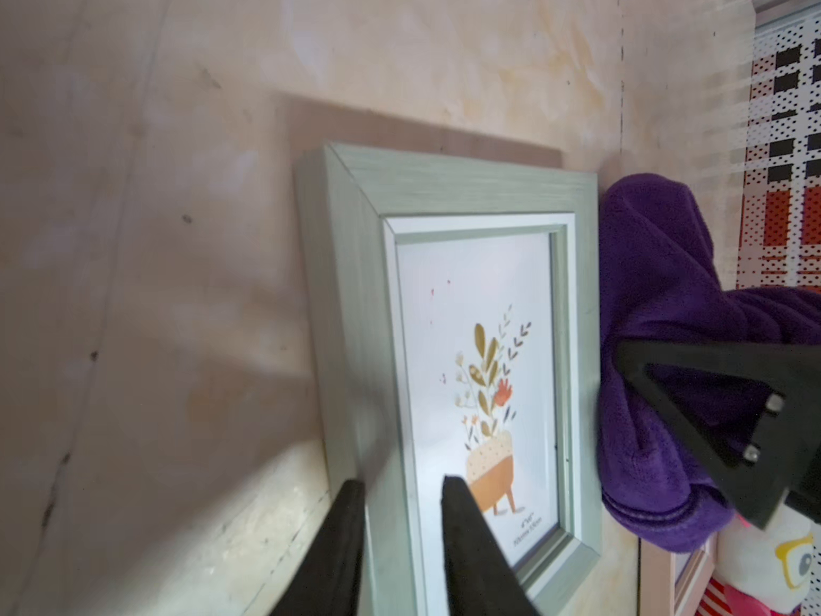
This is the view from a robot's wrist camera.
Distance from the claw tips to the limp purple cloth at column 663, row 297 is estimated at 6 in.
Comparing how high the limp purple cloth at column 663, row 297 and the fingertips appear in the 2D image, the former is higher.
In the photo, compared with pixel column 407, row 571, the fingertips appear higher.
